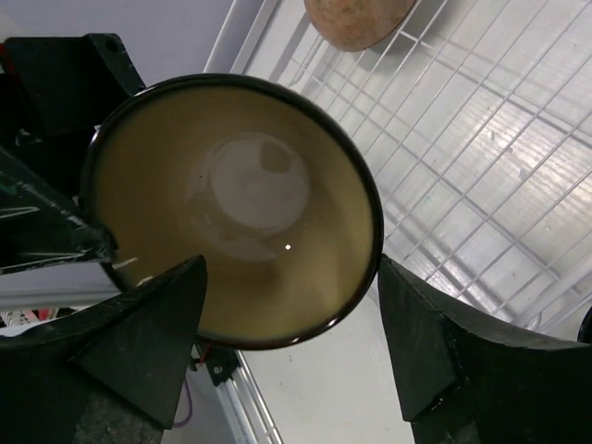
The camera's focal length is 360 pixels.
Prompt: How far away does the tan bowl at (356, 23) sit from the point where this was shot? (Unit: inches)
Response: 13 inches

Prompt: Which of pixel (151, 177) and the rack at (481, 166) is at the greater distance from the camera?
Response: The rack at (481, 166)

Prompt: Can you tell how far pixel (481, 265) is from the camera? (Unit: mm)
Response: 318 millimeters

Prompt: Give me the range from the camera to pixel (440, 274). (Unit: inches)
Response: 14 inches

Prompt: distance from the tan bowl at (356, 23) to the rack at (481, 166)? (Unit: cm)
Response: 18 centimeters

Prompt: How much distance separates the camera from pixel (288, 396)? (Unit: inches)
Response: 19 inches

